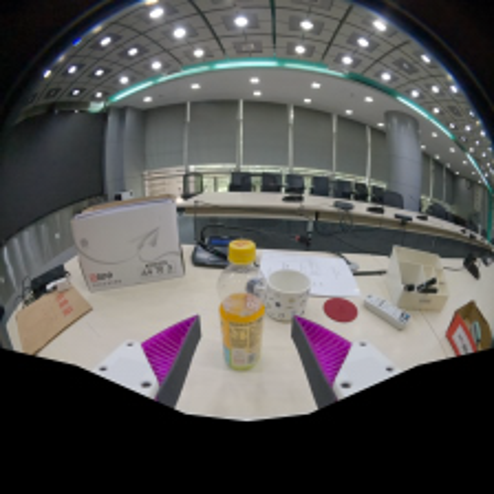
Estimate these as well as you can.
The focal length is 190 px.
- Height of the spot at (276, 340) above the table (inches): 0.0
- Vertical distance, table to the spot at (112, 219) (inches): 8.0
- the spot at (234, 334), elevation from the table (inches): 3.7
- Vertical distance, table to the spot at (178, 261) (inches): 2.1
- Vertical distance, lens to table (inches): 11.5
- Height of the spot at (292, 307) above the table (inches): 1.7
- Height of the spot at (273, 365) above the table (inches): 0.0
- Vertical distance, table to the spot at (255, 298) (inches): 6.0
